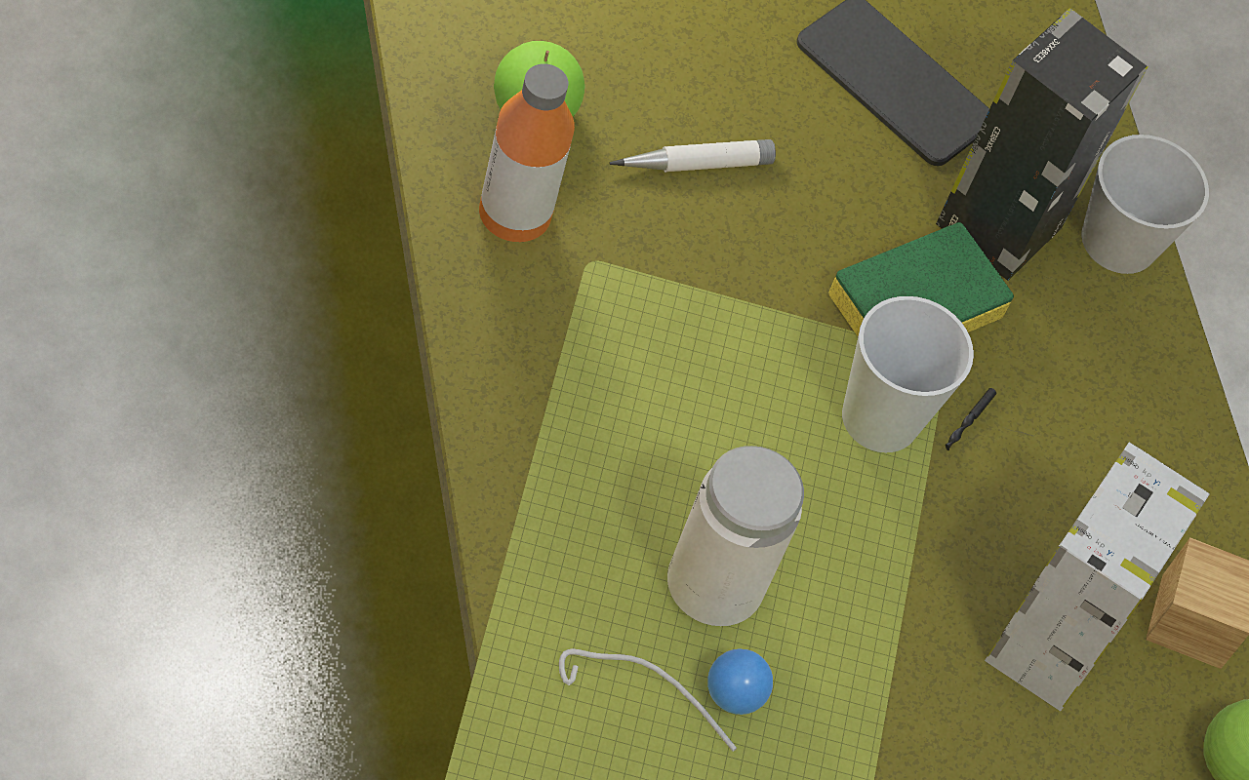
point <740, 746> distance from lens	1.77 m.
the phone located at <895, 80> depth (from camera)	2.08 m.
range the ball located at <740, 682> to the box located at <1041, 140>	0.45 m.
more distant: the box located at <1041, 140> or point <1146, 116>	Point <1146, 116>.
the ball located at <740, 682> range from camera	1.75 m.
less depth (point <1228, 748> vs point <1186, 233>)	Point <1228, 748>.
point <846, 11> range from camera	2.11 m.
